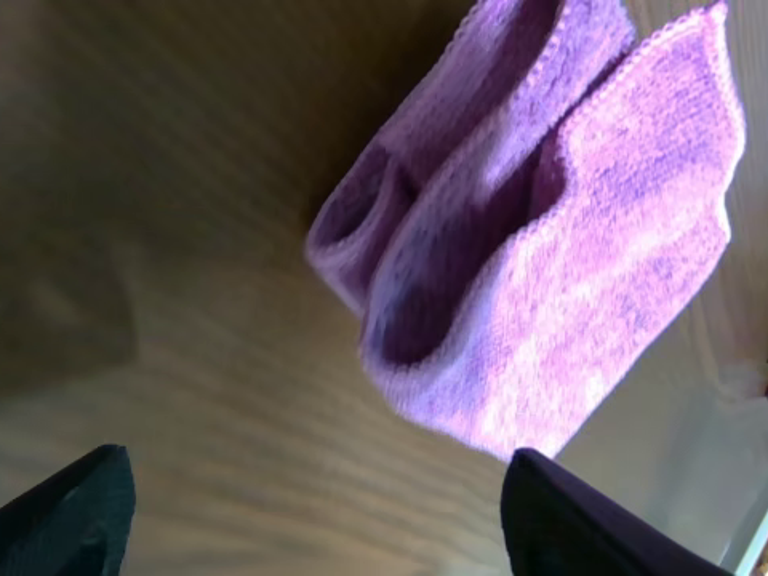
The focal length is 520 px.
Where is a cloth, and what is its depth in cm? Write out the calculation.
Location: (559, 242)
Opposite edges: (418, 423), (724, 29)
Span in the image = √((724 − 418)² + (423 − 29)²) = 499 px
True span ≈ 11.7 cm
Distance from the camera = focal length × true span ÷ span in the image = 520 × 11.7 ÷ 499 = 12.2 cm
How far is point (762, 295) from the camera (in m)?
0.432
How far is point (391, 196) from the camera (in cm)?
12.0
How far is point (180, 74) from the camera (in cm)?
10.3
